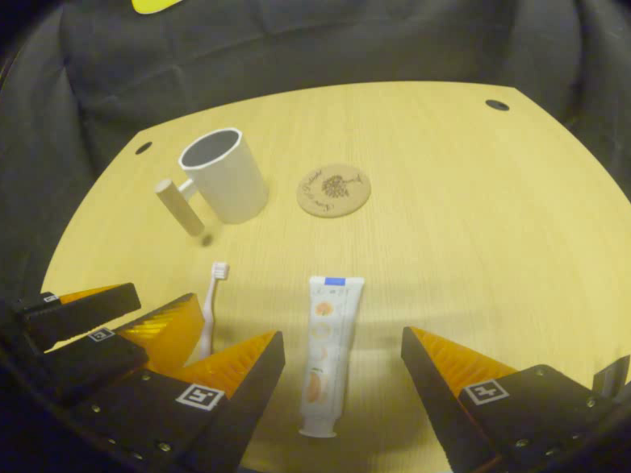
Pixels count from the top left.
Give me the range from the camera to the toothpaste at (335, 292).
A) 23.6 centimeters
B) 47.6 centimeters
A)
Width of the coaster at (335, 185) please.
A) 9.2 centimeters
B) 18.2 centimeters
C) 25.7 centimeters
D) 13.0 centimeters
A)
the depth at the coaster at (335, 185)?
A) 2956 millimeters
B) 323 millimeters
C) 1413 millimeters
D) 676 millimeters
B)
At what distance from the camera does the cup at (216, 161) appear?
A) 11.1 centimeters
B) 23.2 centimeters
B)
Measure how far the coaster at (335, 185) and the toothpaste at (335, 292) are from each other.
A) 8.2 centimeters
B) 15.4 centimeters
B)
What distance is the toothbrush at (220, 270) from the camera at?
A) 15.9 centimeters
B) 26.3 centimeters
B)
